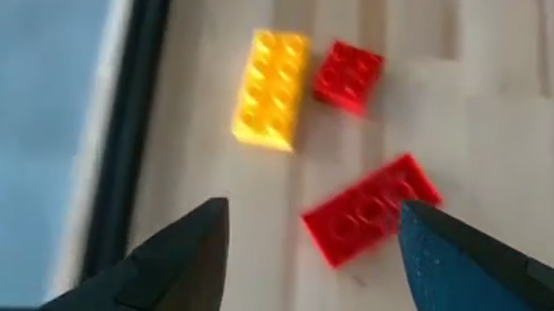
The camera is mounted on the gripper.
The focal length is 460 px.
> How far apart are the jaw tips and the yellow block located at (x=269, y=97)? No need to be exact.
0.15 metres
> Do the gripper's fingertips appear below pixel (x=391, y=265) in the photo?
No
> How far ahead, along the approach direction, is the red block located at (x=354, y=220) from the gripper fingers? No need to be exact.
0.10 metres
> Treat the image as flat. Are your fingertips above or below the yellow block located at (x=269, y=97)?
Below
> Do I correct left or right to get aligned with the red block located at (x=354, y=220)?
Right
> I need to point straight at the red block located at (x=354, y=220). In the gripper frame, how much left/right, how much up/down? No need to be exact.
Right: 0.03 metres / down: 0.06 metres
